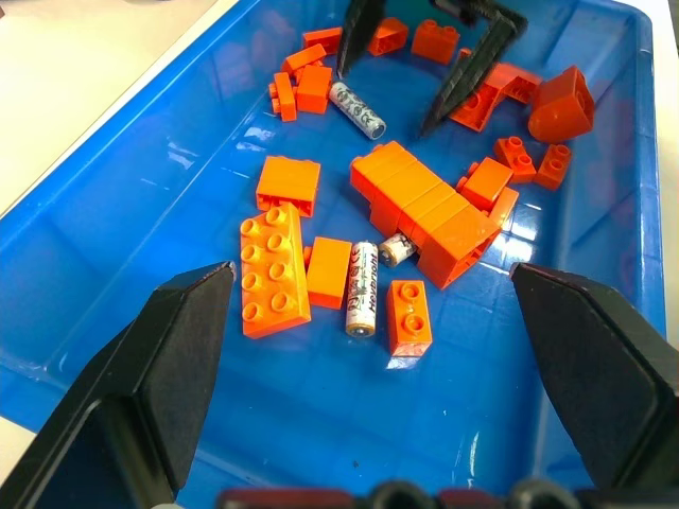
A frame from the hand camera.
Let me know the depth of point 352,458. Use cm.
15.9 cm or so.
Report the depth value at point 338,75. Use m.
Around 0.261 m.
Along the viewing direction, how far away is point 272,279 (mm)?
Estimated at 179 mm.
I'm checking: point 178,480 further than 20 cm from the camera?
no
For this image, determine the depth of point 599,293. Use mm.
The depth is 74 mm.
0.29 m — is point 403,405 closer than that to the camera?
yes
